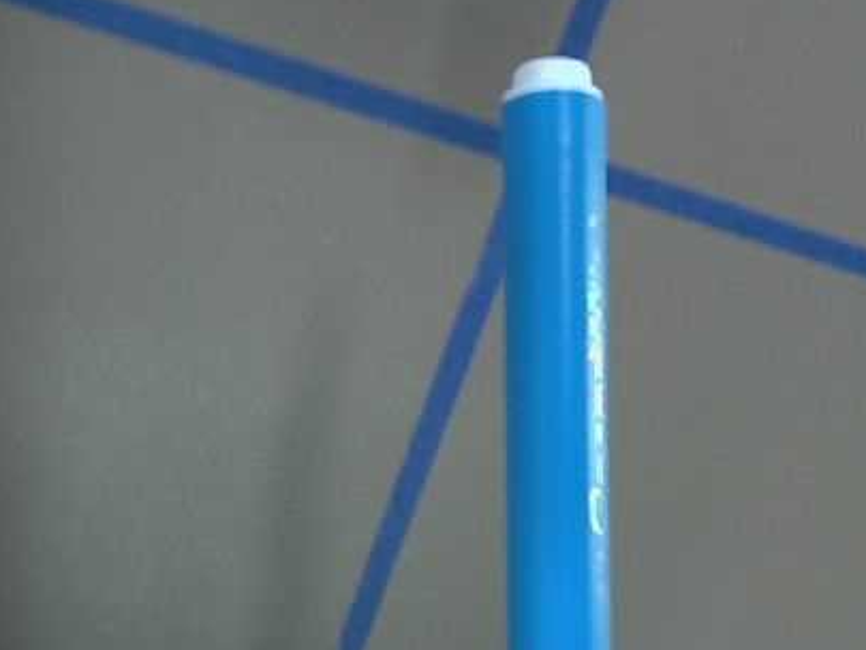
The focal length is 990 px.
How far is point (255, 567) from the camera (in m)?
0.329
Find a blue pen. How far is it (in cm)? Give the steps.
Pixel: (559, 437)
Opposite edges: (506, 449), (609, 448)
Size in pixels = √((609 − 506)² + (449 − 448)²) = 103 px
True size ≈ 1.4 cm
Depth = focal length × true size ÷ size in pixels = 990 × 1.4 ÷ 103 = 13.5 cm
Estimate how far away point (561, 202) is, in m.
0.131
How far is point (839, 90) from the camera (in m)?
0.324
